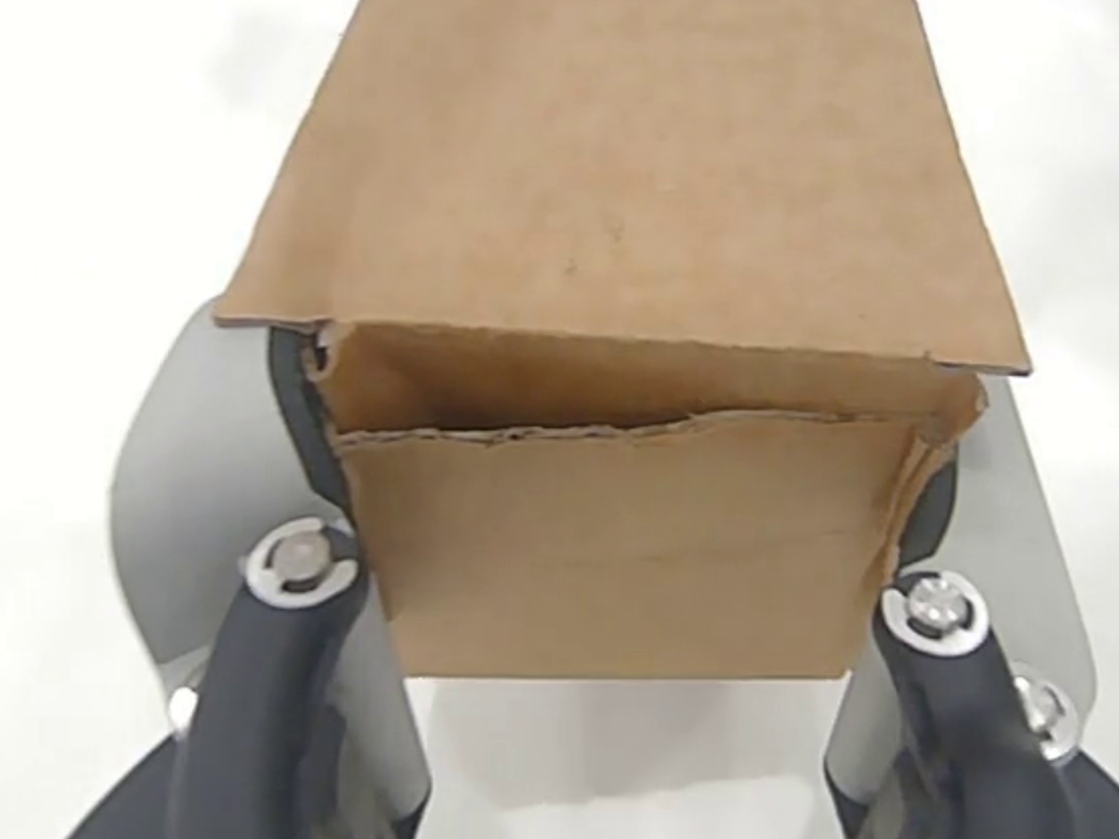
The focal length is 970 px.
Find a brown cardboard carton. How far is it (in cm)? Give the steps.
Location: (640, 259)
Opposite edges: (217, 307), (1018, 329)
Size in the image = √((1018 - 217)² + (329 - 307)²) = 801 px
Real size ≈ 8.2 cm
Depth = focal length · real size / size in the image = 970 · 8.2 / 801 = 9.9 cm
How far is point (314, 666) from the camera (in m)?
0.08
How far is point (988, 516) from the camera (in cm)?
9.8
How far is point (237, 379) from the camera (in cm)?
9.5
